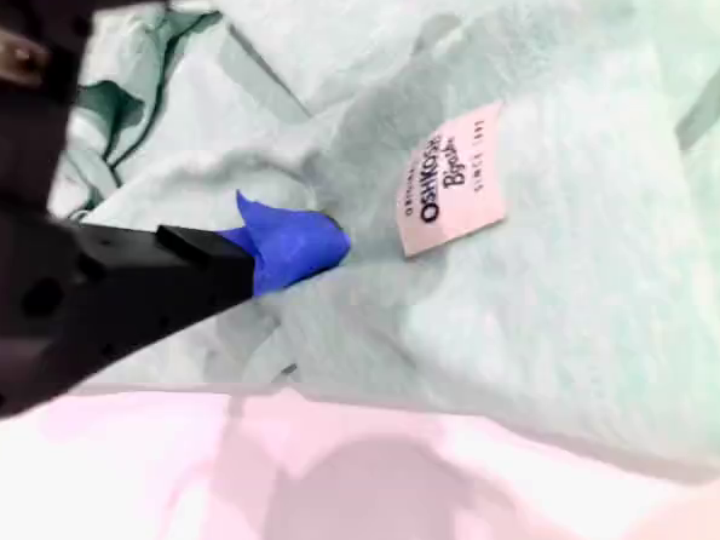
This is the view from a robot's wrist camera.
Distance, the spot at [610, 457] to the spot at [374, 527]?
a: 0.027 m
b: 0.053 m

b

How far would I have to move to get from the spot at [174, 466] to the spot at [24, 487] in a straight line?
a: 0.043 m
b: 0.079 m

b

How far are the spot at [346, 463] and the spot at [74, 538] from each other?
a: 0.194 m
b: 0.109 m
c: 0.061 m

b

Which object, the spot at [346, 463] or the spot at [24, 487], has more distance to the camera?
a: the spot at [24, 487]
b: the spot at [346, 463]

a

Give me the depth of the spot at [174, 466].
a: 0.271 m
b: 0.461 m
c: 0.159 m

c

How much extra distance from the camera does the spot at [74, 538] have compared with the spot at [197, 501]?
a: 0.072 m
b: 0.026 m
c: 0.016 m
d: 0.043 m

b

Who's closer to the camera, the spot at [374, 527] or the spot at [610, 457]?
a: the spot at [610, 457]
b: the spot at [374, 527]

a

